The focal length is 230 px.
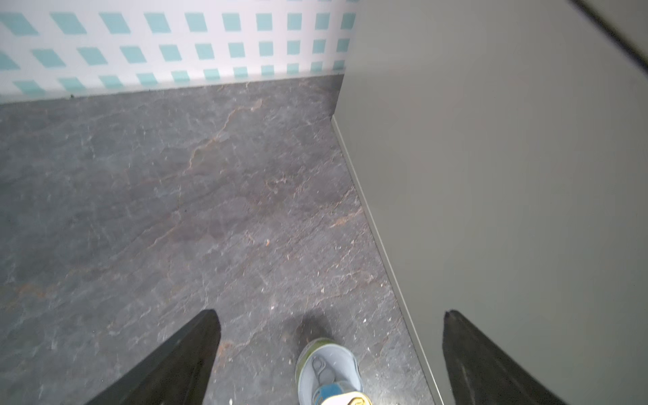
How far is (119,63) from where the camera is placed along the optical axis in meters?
0.42

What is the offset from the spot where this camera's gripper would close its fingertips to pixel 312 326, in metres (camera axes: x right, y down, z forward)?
(-0.023, 0.127, 0.235)

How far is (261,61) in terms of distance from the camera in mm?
506

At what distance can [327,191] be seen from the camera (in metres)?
0.42

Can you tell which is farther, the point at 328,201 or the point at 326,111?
the point at 326,111

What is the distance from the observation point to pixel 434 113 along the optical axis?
224 millimetres

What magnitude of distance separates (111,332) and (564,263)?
0.47 meters

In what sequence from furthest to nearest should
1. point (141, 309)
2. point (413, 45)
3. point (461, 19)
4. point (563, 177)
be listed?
point (141, 309)
point (413, 45)
point (461, 19)
point (563, 177)

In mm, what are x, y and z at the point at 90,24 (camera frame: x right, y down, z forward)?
(-382, -255, 363)

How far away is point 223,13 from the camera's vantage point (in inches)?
16.06

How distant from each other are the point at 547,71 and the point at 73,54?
25.21 inches

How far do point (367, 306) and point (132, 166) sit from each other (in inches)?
17.16

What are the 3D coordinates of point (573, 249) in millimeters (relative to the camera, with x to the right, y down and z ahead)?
(152, 32, 140)

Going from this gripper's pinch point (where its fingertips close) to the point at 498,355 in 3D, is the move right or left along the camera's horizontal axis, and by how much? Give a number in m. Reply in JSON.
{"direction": "right", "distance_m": 0.053}

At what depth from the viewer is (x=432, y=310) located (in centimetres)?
28.8

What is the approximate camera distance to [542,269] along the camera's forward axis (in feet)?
0.52

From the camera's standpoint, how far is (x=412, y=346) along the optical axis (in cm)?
34.3

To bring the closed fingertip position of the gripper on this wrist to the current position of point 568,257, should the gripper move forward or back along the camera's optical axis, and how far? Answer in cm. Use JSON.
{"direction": "forward", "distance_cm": 5.0}

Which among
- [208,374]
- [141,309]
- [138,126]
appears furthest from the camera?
[138,126]

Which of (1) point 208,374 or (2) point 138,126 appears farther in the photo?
(2) point 138,126

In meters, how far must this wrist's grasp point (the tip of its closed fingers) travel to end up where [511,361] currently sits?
0.06

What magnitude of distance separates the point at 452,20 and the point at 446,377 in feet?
1.22

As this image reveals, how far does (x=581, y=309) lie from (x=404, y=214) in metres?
0.18

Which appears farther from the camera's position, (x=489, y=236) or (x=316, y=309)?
(x=316, y=309)

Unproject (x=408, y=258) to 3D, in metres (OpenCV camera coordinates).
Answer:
(0.111, 0.081, 0.316)

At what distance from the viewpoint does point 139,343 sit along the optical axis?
286 millimetres

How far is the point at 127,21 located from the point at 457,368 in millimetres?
579
